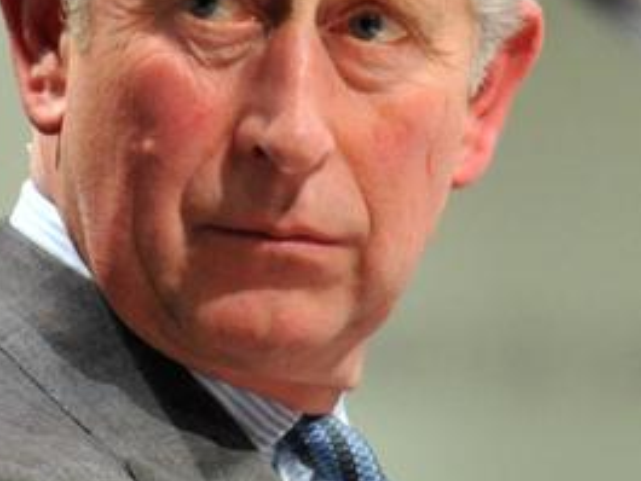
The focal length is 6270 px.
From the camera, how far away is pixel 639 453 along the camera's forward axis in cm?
1109

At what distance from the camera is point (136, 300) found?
184 inches

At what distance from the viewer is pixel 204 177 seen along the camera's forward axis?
458cm

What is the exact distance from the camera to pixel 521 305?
10.8 meters

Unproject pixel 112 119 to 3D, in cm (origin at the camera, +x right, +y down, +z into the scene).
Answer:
(-16, -9, 471)

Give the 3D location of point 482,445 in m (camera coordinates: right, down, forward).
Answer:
(0.28, 0.35, 10.74)

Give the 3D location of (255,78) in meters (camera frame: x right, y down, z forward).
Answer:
(-0.05, -0.12, 4.55)

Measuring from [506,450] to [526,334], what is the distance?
0.68ft

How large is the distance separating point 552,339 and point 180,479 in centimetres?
650

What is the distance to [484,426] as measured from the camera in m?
10.7

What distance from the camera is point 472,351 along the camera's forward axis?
35.1 feet

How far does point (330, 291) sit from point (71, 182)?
0.27 metres

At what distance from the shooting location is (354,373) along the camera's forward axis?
4.89 metres

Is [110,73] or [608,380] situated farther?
[608,380]

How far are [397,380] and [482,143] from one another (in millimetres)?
5266

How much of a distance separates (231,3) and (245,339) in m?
0.25

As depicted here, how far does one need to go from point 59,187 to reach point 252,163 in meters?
0.40

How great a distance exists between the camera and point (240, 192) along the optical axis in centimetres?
455

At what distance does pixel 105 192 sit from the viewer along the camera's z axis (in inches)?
186

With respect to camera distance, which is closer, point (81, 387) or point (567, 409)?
point (81, 387)
